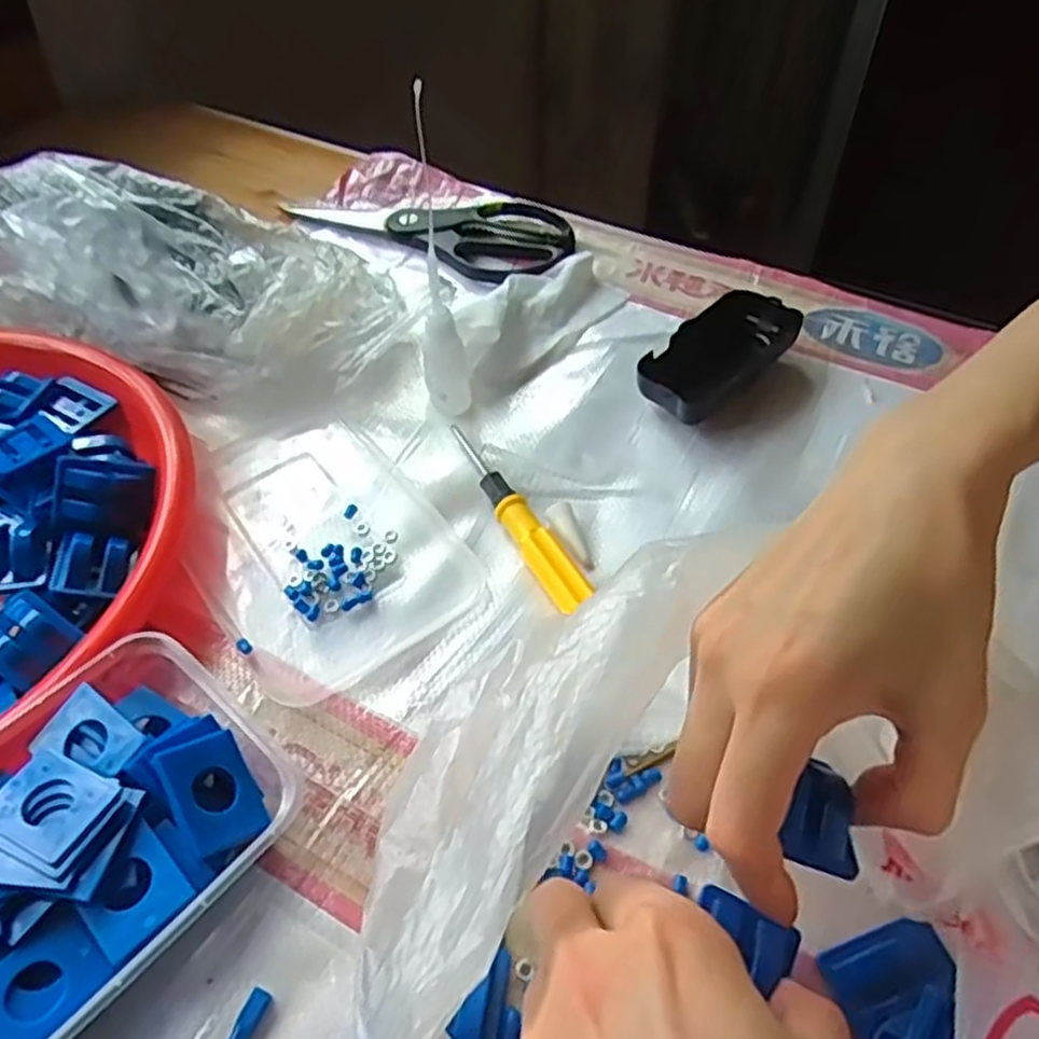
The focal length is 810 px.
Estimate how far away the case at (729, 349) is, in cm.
48.2
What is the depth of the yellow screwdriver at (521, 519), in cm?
41.7
